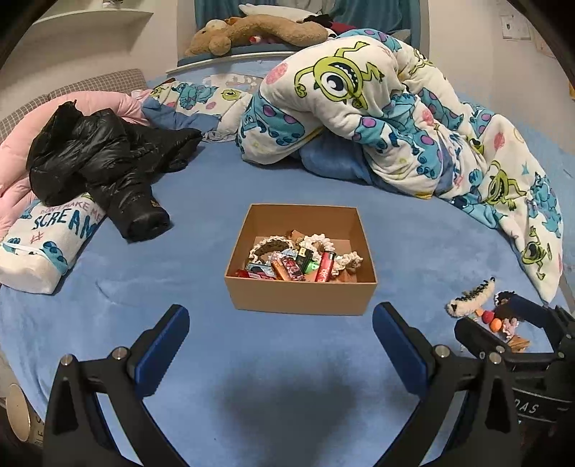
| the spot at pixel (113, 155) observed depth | 0.435 meters |
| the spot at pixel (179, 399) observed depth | 0.208 meters |
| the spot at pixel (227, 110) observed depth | 0.962 meters |
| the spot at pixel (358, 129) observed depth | 0.483 meters |
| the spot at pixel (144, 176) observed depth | 0.512 meters |
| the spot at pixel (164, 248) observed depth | 0.427 meters |
